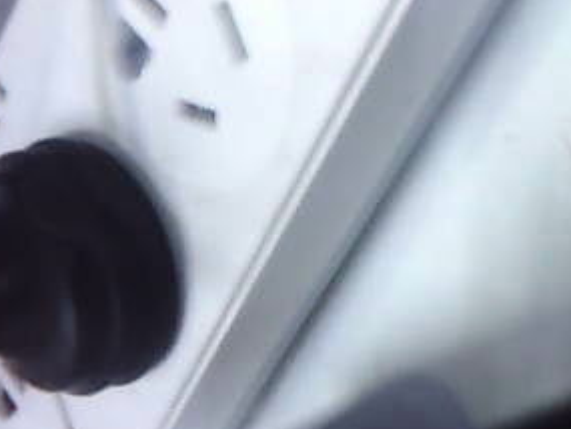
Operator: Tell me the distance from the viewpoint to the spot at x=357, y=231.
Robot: Looks like 0.142m.
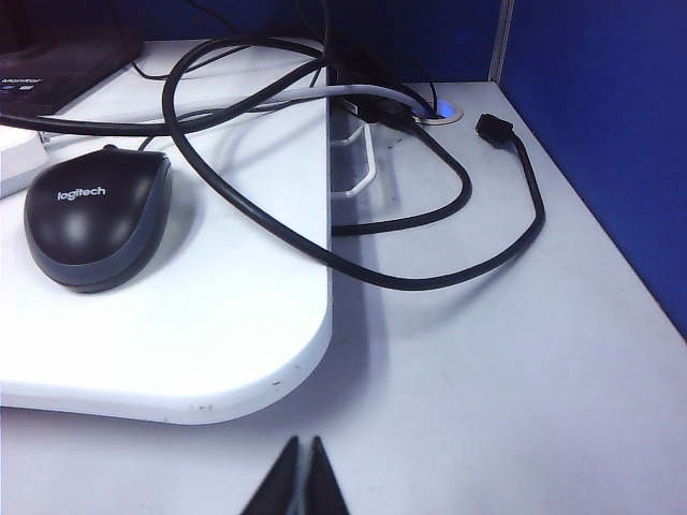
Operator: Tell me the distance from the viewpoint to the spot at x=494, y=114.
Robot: Looks like 0.527m.
